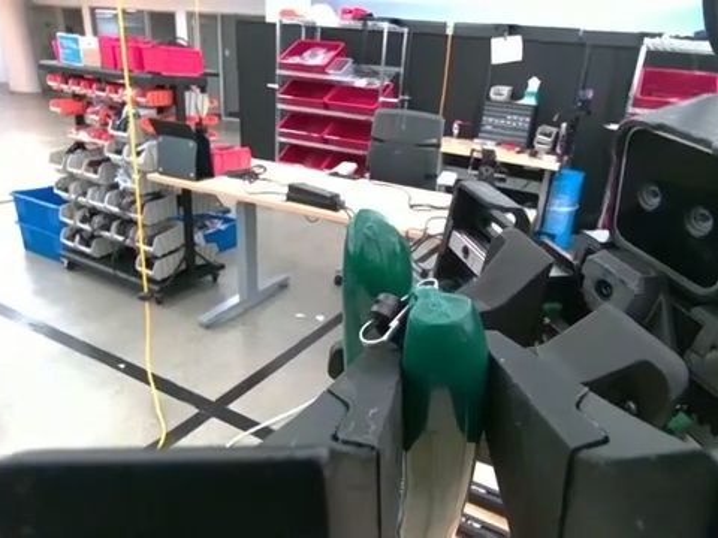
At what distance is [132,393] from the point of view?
213.0cm

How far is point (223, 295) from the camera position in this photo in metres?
3.048

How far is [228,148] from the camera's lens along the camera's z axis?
2582 millimetres

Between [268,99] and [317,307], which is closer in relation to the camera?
[317,307]

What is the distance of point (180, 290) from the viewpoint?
3028 mm

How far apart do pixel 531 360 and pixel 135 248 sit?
3.066m

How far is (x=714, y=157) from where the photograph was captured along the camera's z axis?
4.96 inches

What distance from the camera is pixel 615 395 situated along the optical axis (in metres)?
0.123

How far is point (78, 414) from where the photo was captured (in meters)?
1.990

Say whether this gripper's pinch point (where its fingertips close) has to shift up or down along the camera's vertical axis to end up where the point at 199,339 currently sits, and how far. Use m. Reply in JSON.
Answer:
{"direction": "down", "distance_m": 0.347}

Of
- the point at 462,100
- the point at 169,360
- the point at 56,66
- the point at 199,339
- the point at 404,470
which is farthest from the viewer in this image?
the point at 462,100

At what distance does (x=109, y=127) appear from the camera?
266.2 cm

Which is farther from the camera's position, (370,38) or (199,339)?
(370,38)

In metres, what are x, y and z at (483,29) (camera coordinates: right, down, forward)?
(1.193, -2.284, 4.520)

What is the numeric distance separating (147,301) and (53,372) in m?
0.714

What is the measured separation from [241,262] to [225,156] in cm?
64.9

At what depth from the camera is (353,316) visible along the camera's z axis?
10.9 cm

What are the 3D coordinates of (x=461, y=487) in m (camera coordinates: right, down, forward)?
(0.020, 0.044, 0.094)

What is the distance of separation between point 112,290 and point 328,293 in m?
1.269

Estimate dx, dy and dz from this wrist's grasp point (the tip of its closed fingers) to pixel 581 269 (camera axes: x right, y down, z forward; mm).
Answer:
(59, -20, 56)

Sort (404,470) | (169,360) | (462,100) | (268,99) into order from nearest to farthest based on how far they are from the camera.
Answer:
(404,470) < (169,360) < (462,100) < (268,99)

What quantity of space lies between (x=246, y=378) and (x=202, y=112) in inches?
56.61

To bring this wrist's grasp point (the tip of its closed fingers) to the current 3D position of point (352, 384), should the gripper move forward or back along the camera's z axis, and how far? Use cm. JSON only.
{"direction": "back", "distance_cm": 3.0}

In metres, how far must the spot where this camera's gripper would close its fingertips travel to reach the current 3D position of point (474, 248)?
0.109

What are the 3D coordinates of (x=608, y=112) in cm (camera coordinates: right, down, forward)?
(215.5, -135.2, 401.2)

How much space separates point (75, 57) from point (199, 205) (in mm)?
973

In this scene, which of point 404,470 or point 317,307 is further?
point 317,307
